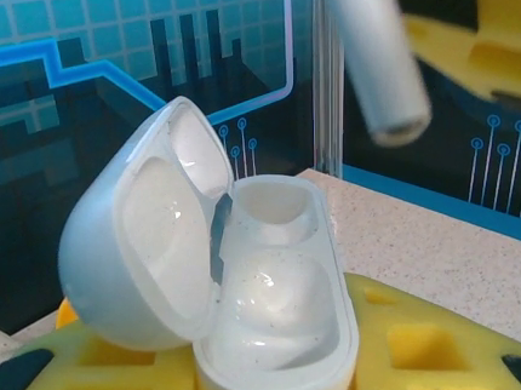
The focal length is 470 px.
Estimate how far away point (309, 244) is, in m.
0.077
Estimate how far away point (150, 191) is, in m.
0.063
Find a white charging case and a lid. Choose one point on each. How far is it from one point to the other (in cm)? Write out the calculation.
White charging case: pixel (178, 253), depth: about 6.1 cm
Lid: pixel (176, 181), depth: about 7.2 cm
Offset across the image: about 0.9 cm
Depth offset = 7.2 - 6.1 = 1.1 cm
Straight-line distance = sqrt(offset across the image^2 + depth offset^2) = sqrt(0.9^2 + 1.1^2) = 1.4 cm
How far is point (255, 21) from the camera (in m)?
0.681
